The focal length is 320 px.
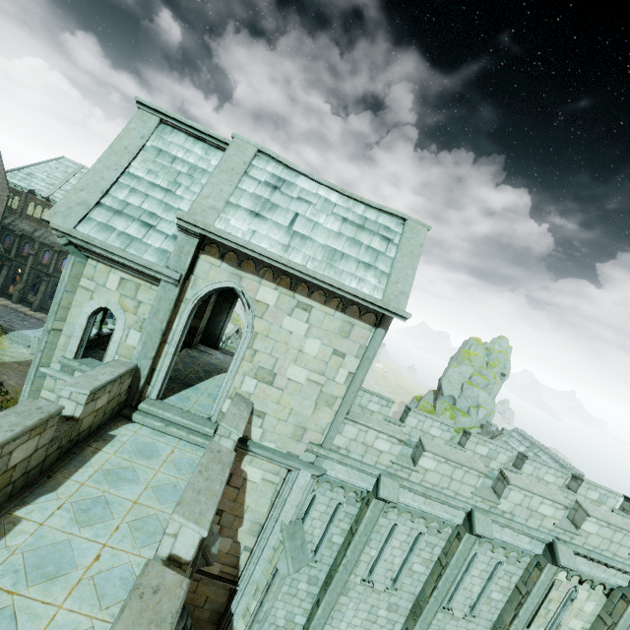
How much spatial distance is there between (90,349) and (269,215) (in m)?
8.04

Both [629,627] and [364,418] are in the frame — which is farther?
[629,627]

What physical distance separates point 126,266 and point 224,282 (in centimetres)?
271

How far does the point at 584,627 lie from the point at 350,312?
594 inches

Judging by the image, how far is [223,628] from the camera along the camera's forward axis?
1066 cm

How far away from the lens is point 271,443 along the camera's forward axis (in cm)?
1004

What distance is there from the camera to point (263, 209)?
354 inches

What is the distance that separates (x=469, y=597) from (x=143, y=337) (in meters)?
14.4

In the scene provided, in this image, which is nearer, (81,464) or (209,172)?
(81,464)

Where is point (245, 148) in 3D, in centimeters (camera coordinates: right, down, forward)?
(-207, -497, 938)

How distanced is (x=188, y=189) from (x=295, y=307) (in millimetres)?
5032

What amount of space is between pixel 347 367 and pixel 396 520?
5808 millimetres

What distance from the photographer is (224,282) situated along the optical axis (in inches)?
363

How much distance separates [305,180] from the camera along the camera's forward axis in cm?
966

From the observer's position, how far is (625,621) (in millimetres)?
11195

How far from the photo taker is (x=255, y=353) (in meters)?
9.60

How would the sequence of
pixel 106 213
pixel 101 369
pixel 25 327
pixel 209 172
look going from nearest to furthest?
pixel 101 369 → pixel 106 213 → pixel 209 172 → pixel 25 327

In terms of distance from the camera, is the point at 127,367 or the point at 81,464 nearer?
the point at 81,464

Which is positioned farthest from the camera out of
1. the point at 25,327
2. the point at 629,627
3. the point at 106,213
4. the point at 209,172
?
the point at 25,327

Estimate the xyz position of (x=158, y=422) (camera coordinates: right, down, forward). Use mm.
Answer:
(-4481, 3096, 9047)

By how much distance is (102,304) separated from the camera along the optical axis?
919 centimetres

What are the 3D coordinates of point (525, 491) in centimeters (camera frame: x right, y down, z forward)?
(711, 598, 1066)

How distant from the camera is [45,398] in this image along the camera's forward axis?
9.52m
